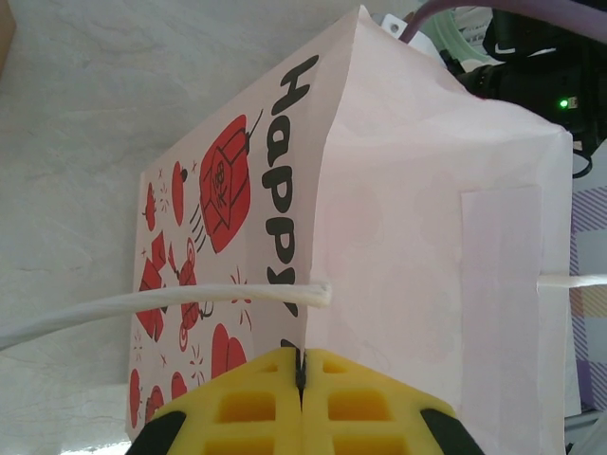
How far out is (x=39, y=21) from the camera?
35.5 cm

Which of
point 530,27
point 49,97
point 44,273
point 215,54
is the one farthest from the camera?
point 215,54

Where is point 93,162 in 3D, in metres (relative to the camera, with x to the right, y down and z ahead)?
(-0.199, -0.064, 0.359)

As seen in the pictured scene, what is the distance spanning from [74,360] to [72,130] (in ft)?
0.703

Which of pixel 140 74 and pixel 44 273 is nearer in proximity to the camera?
pixel 44 273

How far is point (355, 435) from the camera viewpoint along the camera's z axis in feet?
0.187

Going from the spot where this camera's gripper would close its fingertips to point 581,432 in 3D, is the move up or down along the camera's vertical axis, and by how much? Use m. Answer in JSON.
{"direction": "down", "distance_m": 0.334}

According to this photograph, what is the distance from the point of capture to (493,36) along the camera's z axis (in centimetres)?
25.4

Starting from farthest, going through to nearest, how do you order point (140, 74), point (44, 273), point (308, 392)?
1. point (140, 74)
2. point (44, 273)
3. point (308, 392)

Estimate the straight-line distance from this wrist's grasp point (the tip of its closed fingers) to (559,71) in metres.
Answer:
0.253

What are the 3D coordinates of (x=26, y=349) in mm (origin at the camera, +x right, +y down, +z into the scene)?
(-231, 102, 313)

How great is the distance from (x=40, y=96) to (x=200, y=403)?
39.2cm

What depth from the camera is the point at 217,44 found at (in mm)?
441

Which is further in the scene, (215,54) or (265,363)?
(215,54)

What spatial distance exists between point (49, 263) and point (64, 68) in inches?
7.45

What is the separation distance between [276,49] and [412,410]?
0.496 meters

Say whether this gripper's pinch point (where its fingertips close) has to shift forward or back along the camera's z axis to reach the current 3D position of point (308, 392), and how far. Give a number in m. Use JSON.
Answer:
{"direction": "back", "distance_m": 0.024}

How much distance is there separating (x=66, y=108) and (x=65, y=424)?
28.8 cm

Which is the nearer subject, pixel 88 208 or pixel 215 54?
pixel 88 208

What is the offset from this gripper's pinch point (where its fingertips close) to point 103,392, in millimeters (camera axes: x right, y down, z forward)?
(-177, 114, 241)

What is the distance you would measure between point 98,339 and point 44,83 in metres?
0.246

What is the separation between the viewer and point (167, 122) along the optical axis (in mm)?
399

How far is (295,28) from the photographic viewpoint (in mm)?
499

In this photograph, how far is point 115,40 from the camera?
0.386 metres

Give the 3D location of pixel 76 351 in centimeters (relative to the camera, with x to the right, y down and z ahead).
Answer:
(-19.8, 10.9, 32.9)

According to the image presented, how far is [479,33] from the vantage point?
1.350ft

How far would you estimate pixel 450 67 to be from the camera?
326mm
